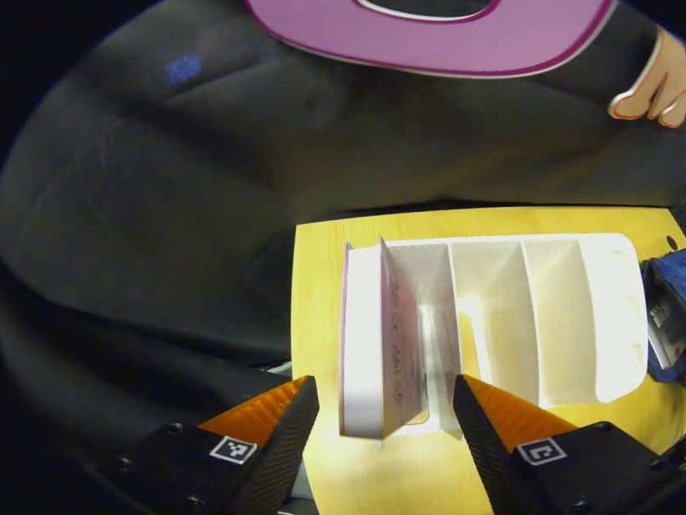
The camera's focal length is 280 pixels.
* **the pink book at column 380, row 343 camera depth:** 0.21 m
* **the white bookshelf at column 518, row 317 z distance from camera:** 0.26 m
* **sensor-to-point column 473, row 427 distance:** 0.09 m
* **foreground pick, point column 457, row 259 vs point column 158, row 321:** point column 457, row 259
* **point column 580, row 396 range from camera:** 0.20 m
* **nearer the camera, point column 399, row 202 or point column 200, row 145:** point column 200, row 145
